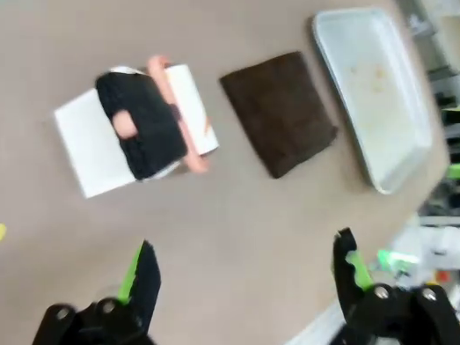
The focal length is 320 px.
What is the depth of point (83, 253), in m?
0.323
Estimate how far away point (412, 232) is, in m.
0.760
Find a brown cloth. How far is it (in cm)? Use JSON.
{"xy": [273, 98], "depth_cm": 46.9}
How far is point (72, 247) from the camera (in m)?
0.319
